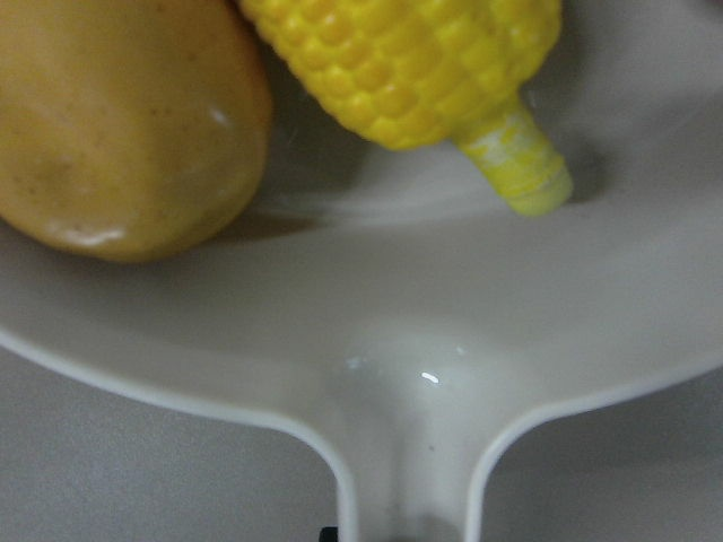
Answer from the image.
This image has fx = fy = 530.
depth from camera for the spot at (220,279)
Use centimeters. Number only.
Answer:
14.2
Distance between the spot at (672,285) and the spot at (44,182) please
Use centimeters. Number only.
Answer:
14.4
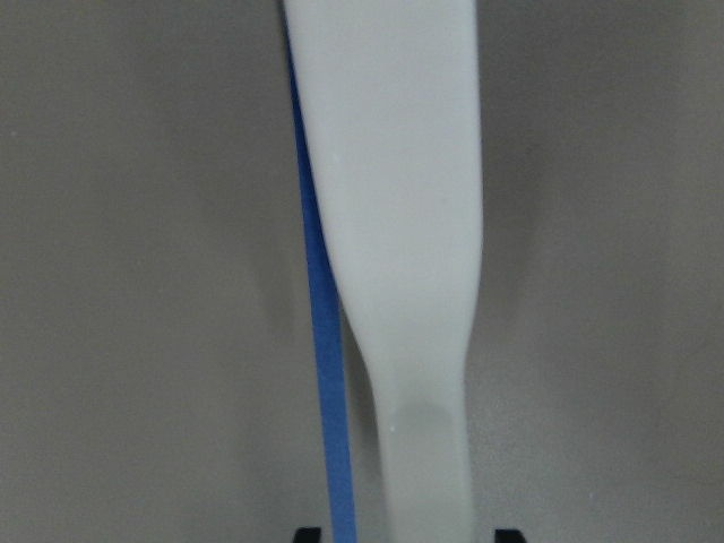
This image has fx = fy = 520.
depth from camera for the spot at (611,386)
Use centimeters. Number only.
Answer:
19.3
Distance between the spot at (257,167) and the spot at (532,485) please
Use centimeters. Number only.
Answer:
16.3
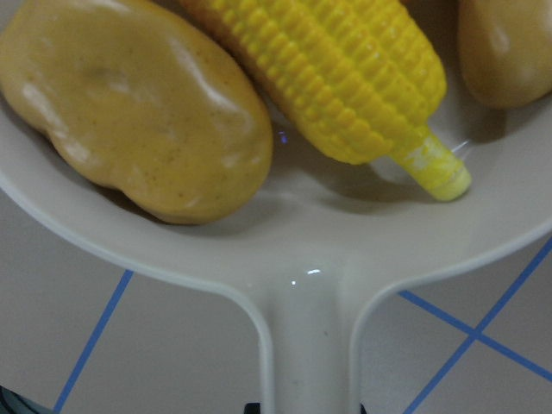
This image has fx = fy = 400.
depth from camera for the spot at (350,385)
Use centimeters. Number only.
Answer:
12.4
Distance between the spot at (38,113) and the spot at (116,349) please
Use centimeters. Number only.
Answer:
45.6
